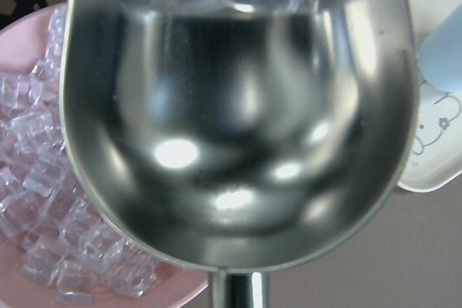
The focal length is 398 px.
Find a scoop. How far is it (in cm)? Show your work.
Position in the image: (233, 124)
Endpoints: (70, 158), (407, 158)
Span in the image = 407 − 70 = 337 px
Physical span ≈ 9.8 cm
Distance from the camera = focal length × physical span / span in the image = 398 × 9.8 / 337 = 11.6 cm
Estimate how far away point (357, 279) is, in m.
0.341
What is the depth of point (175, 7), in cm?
12.2
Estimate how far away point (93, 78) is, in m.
0.118
